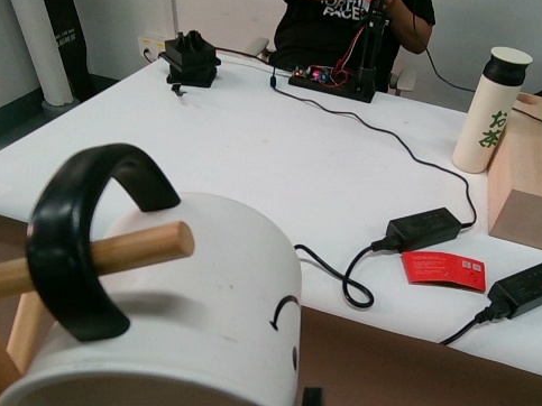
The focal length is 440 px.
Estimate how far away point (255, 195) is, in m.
0.69
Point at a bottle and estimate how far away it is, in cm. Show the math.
Position in the image: (504, 71)
Edge pixels: (466, 170), (513, 49)
Apparent span = √((513 - 466)² + (170 - 49)²) = 130 px
Actual span ≈ 21.5 cm
Distance from the camera = focal length · actual span / apparent span = 440 · 21.5 / 130 = 72.8 cm
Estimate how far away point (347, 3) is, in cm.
137.6
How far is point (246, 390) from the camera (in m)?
0.11
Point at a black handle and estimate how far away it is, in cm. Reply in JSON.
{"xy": [61, 261], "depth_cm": 8.9}
